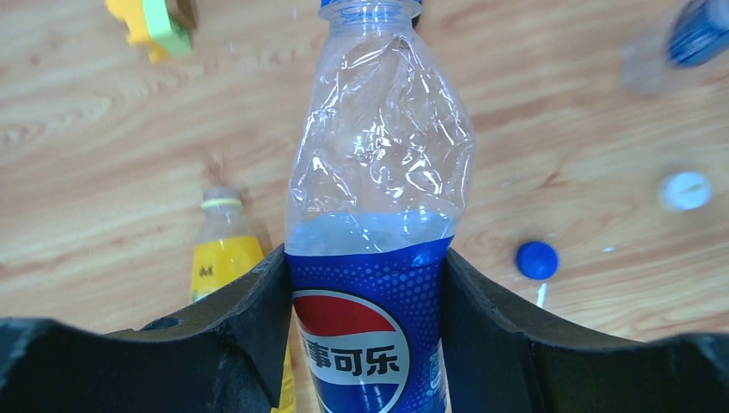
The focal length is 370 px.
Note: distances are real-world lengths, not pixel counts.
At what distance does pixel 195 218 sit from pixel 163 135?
0.269 feet

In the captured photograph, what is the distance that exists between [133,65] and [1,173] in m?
0.154

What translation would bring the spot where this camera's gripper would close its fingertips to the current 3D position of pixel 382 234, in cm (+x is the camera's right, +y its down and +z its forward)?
(0.5, -1.0, -3.8)

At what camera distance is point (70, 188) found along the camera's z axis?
1.079 feet

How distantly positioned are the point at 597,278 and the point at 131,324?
0.389m

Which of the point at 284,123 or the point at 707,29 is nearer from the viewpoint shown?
the point at 707,29

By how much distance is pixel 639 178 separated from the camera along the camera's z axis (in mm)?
301

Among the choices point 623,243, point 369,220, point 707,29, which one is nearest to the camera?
point 369,220

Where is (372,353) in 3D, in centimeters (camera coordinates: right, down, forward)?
(0.0, 4.5, 11.7)

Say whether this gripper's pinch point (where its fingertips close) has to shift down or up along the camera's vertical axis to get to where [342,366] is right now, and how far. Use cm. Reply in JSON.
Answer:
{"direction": "down", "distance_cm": 3.3}

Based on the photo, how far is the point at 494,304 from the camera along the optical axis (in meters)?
0.090

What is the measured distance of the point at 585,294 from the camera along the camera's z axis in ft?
0.966

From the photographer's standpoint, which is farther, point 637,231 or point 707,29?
point 637,231

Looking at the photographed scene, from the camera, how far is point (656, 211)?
0.977 feet

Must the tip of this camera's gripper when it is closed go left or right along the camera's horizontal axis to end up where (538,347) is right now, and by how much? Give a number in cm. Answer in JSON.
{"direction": "right", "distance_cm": 2.9}

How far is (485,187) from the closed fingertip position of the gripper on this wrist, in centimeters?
18.9

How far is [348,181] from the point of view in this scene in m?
0.113

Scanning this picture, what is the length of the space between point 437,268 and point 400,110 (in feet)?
0.170

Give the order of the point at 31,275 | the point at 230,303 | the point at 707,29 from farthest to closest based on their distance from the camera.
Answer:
the point at 31,275 → the point at 707,29 → the point at 230,303

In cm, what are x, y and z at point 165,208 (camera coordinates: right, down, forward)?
(-17.9, -0.1, 32.2)

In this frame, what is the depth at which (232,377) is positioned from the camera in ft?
0.234

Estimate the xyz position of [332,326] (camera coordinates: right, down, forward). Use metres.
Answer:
(-0.012, 0.037, 0.118)

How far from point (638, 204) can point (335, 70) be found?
29.6 cm

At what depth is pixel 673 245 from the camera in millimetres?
294

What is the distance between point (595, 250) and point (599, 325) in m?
0.059

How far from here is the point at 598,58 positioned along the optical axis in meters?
0.314
